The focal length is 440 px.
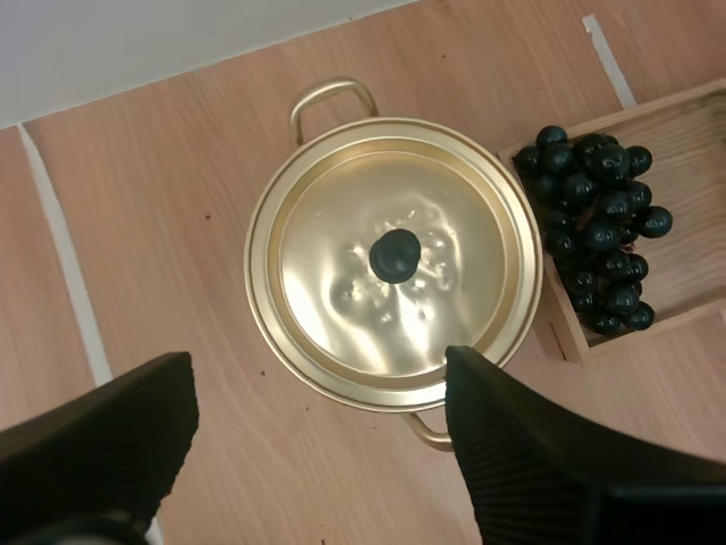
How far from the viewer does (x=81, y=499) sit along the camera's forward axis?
0.073 meters

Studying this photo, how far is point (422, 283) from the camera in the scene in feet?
0.828

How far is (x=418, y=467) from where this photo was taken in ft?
1.020

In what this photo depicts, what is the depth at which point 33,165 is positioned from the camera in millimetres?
330

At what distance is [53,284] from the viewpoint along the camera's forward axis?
1.046ft

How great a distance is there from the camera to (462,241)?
26.0 centimetres

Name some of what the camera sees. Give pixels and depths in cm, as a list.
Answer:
- black knob (396, 254): 22.9 cm
- lid (340, 285): 25.5 cm

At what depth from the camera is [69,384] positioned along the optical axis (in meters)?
0.309

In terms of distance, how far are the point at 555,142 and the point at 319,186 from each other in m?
0.163

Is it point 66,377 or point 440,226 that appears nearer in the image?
point 440,226

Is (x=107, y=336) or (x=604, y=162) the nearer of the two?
(x=604, y=162)

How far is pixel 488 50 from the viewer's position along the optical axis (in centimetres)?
36.0

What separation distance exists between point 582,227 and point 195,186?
27.9 cm

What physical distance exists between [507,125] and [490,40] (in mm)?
76

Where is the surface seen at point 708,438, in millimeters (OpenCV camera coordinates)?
(249, 124, 322)

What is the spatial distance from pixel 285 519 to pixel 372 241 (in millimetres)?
203

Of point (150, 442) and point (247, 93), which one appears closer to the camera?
point (150, 442)

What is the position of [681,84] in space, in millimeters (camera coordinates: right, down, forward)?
(257, -155, 362)
